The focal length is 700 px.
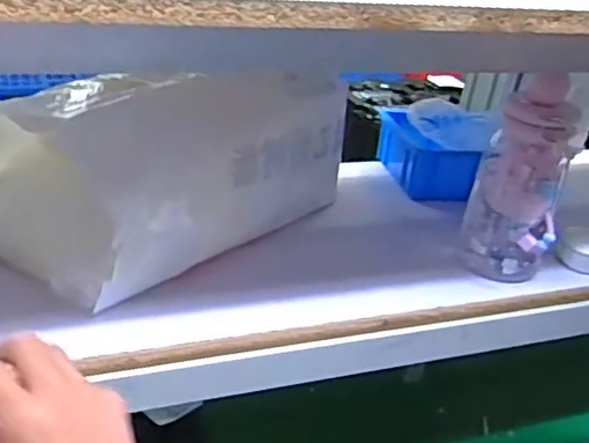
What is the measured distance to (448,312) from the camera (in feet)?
1.979

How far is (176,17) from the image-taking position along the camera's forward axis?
35.2 cm

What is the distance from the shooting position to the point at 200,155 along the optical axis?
0.561 metres

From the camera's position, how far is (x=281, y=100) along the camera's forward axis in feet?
2.062

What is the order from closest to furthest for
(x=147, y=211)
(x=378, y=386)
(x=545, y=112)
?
(x=147, y=211) < (x=545, y=112) < (x=378, y=386)

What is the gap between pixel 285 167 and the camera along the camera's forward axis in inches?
25.59

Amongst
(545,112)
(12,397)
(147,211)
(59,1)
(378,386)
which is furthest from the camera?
(378,386)

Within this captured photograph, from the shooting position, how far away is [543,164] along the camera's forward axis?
59.4 centimetres

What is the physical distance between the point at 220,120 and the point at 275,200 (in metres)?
0.115

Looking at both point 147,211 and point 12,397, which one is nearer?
point 12,397

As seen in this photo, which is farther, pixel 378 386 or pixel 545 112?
pixel 378 386

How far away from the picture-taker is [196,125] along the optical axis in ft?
1.799

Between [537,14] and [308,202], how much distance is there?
1.047ft

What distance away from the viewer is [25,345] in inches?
15.63

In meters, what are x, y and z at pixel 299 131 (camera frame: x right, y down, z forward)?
(0.004, -0.085, 0.662)

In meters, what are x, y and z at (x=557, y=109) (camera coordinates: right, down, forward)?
(0.216, -0.092, 0.586)

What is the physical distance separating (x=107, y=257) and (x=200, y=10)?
0.732ft

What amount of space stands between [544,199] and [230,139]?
0.269 metres

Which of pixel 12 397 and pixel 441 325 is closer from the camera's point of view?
pixel 12 397

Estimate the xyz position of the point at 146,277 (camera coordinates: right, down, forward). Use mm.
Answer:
(-119, 44, 552)

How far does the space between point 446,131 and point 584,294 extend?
0.805ft

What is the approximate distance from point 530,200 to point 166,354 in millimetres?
331

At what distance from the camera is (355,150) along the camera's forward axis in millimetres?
1069
